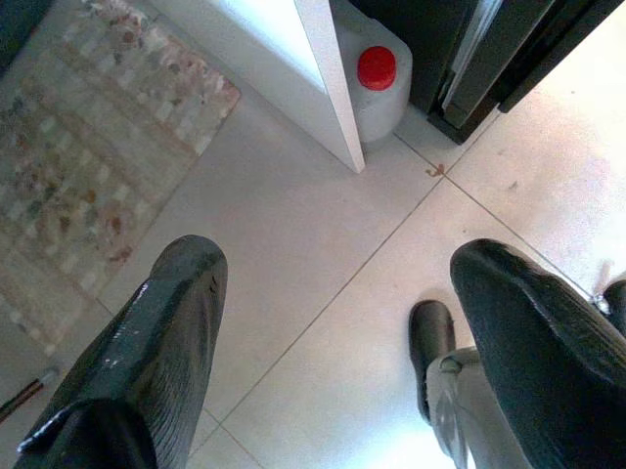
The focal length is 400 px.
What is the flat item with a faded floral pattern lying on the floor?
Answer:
It is a patterned rug.
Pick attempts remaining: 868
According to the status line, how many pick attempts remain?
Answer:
868 pick attempts
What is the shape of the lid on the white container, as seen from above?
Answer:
Round
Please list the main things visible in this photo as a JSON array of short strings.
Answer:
["patterned rug", "tiled floor", "white container with a lid", "white panel", "dark shoe", "dark gripper fingers"]
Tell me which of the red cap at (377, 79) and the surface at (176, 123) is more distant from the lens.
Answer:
The surface at (176, 123) lies farther out.
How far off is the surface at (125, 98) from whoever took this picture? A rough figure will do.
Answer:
Looks like 75 centimetres.
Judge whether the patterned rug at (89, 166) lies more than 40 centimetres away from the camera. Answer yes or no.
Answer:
yes
